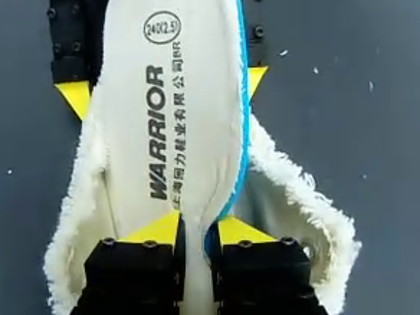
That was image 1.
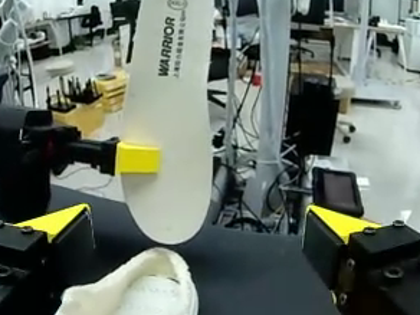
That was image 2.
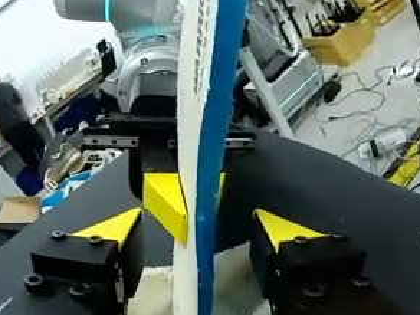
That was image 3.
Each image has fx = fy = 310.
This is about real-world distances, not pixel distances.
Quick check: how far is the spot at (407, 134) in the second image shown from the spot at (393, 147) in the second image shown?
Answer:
0.351 m
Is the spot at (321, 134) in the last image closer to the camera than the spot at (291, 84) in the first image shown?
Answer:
Nope
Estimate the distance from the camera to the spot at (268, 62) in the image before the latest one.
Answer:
0.938 m
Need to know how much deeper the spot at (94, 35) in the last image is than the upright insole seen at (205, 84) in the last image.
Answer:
4.056 m
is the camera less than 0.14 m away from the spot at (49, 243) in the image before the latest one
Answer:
Yep
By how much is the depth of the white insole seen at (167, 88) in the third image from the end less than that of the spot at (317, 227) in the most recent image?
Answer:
0.130 m
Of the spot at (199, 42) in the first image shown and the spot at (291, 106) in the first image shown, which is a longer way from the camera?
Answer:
The spot at (291, 106) in the first image shown
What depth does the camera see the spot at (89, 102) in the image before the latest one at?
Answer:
2.291 m
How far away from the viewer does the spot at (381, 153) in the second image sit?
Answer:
2.078 m
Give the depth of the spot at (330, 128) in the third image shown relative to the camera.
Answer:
1.566 m
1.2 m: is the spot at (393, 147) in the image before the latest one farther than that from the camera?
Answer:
Yep
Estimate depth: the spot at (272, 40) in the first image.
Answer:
0.199 m
